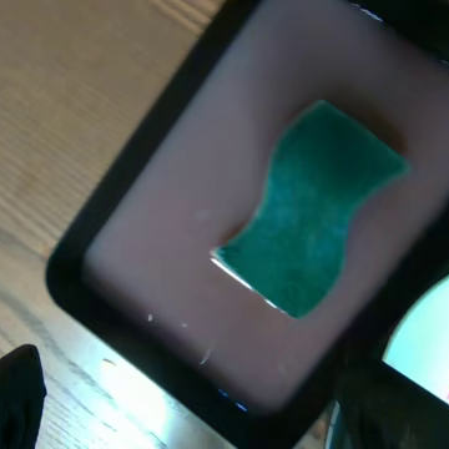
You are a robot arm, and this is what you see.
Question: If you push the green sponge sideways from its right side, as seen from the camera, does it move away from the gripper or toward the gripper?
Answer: toward the gripper

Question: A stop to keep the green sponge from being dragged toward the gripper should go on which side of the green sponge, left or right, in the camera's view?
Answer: left

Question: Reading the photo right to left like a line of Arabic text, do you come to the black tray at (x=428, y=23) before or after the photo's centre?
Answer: before

